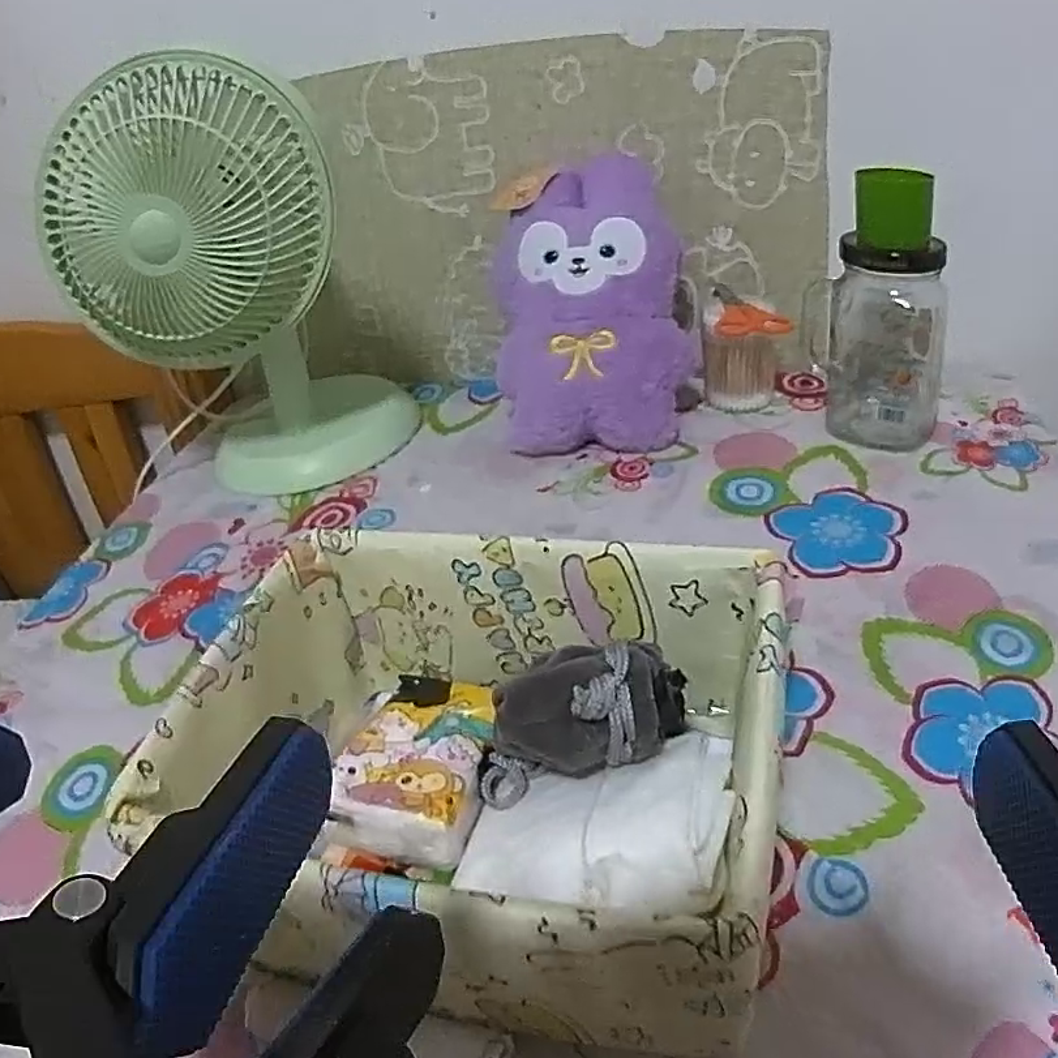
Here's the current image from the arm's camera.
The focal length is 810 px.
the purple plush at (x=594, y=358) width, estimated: 4.7 inches.
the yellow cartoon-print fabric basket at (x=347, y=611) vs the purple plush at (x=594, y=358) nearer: The yellow cartoon-print fabric basket.
